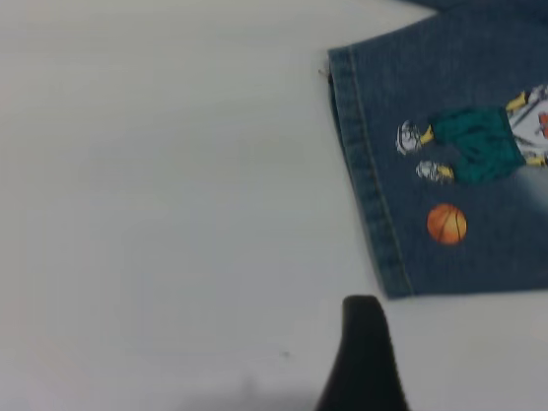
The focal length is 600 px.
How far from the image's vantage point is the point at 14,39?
46.4cm

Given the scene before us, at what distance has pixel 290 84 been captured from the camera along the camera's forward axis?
0.447 meters

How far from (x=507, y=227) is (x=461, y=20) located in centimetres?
16.3

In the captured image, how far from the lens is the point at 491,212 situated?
1.329 ft

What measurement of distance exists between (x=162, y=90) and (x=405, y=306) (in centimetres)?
23.2

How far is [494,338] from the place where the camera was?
14.87 inches

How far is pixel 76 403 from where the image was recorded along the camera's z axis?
36.5 cm

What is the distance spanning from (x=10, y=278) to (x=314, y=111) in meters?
0.234

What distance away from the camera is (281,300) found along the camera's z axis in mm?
387

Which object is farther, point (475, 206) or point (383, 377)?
point (475, 206)

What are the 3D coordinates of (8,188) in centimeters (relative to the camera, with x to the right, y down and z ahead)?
(-18.0, -1.1, 41.8)

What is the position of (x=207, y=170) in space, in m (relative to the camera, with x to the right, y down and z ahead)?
(-0.046, -0.025, 0.422)

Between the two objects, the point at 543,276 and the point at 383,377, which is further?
the point at 543,276

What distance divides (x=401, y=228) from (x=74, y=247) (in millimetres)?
216

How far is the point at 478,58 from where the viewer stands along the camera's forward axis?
17.45 inches

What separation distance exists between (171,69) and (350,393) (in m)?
0.396

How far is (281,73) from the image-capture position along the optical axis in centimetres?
45.0

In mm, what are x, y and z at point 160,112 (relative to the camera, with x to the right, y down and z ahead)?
(-82, -67, 440)

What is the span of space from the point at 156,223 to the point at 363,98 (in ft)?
0.562

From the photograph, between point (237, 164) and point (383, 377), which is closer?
point (383, 377)

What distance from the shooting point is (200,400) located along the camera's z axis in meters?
0.365
